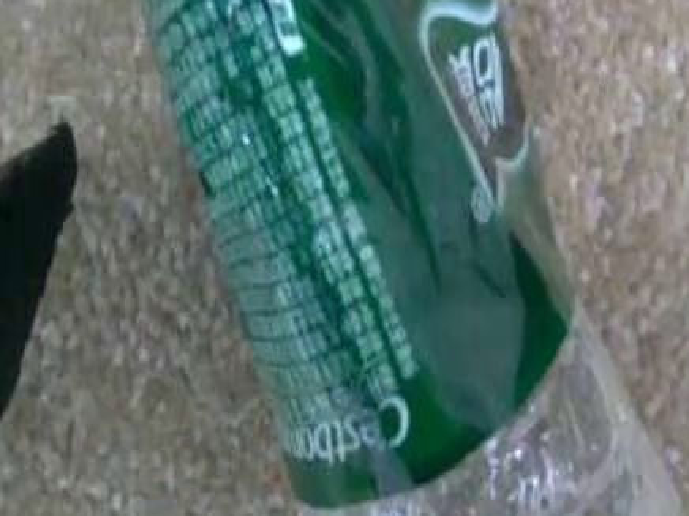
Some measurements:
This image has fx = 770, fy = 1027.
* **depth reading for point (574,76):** 16.4 cm.
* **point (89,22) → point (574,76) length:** 10.4 cm.
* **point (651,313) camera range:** 16.0 cm.
